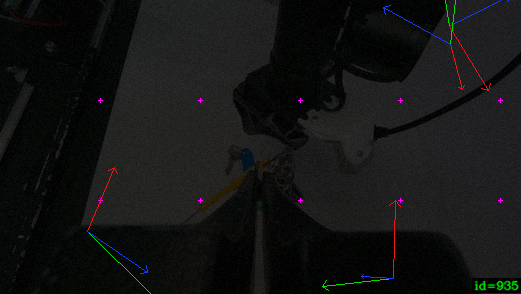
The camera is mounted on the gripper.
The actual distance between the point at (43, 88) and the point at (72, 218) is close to 0.17m.
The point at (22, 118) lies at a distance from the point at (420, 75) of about 0.84m.
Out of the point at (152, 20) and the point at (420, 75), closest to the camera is the point at (152, 20).
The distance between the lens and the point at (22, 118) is 0.31m.
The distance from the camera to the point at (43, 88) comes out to 0.33m.
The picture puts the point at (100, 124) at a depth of 0.36m.
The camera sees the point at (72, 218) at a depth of 0.30m.
